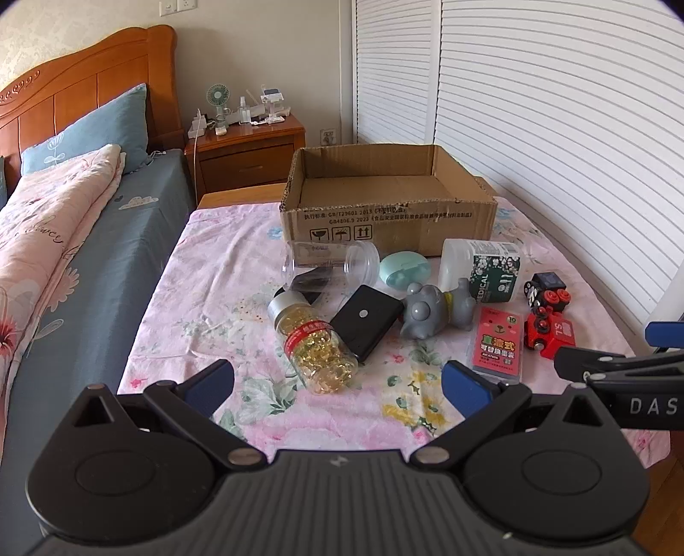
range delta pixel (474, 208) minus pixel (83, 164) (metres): -0.443
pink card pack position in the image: (498, 344)
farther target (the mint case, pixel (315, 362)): mint case
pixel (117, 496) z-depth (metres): 0.039
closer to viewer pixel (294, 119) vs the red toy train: red toy train
